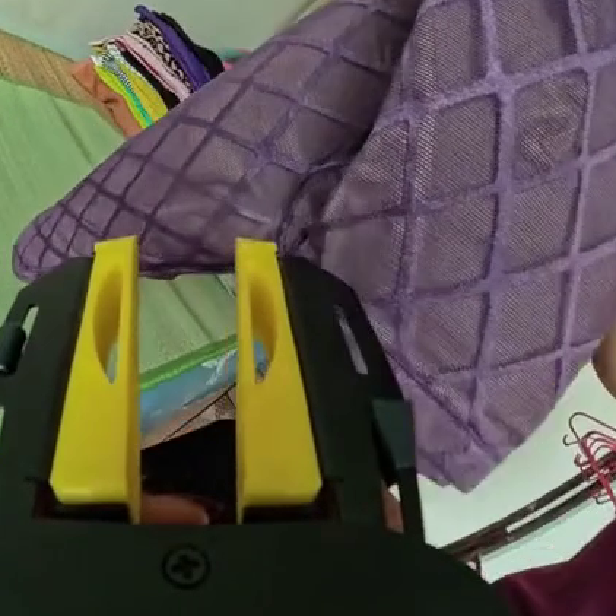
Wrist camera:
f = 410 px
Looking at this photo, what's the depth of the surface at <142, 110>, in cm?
122.7 cm
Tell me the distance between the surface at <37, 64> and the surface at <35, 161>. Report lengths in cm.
59.1 cm
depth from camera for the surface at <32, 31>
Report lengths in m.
1.038 m
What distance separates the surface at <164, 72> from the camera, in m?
1.219 m
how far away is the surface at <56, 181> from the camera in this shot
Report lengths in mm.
795 mm
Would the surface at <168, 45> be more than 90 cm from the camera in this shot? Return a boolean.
True
